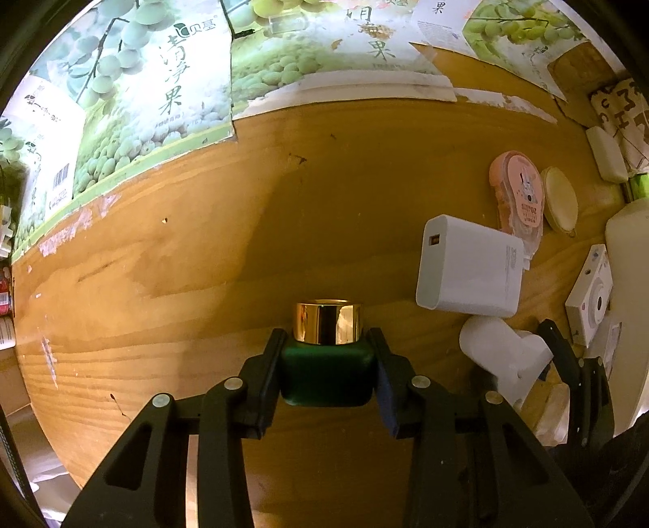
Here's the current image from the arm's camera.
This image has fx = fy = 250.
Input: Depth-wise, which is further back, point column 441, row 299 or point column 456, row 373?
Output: Point column 456, row 373
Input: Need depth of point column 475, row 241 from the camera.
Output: 10.2 cm
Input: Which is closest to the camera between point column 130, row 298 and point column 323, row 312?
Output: Point column 323, row 312
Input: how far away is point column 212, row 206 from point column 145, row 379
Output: 12.1 cm
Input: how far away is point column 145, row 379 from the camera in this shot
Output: 12.1 cm
